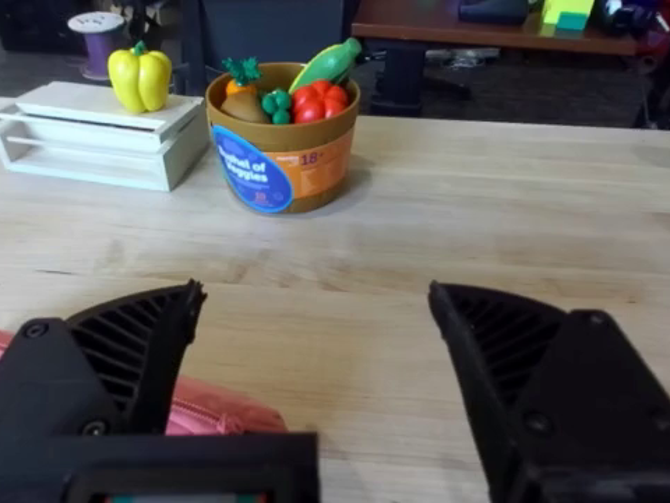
Q: For this image, determine the depth of the white rack at [97, 133].
(A) 29.5 cm
(B) 84.4 cm
(C) 49.9 cm
A: C
Q: Kindly provide the distance between the white rack at [97, 133] and the spot at pixel [323, 308].
(A) 62.9 cm
(B) 30.1 cm
A: B
Q: Nearer to camera: the spot at pixel [494, 206], or the spot at pixel [323, 308]?
(A) the spot at pixel [323, 308]
(B) the spot at pixel [494, 206]
A: A
Q: From this vantage point, how far off is the spot at pixel [99, 248]?
(A) 43.0 cm
(B) 68.2 cm
A: A
Q: How far does the spot at pixel [272, 313] lie from the point of view of this shot?
(A) 9.6 cm
(B) 76.9 cm
(C) 19.1 cm
(D) 38.4 cm
A: D
Q: Would you say the spot at pixel [272, 270] sits under 70 cm away from the camera?
(A) Yes
(B) No
A: A
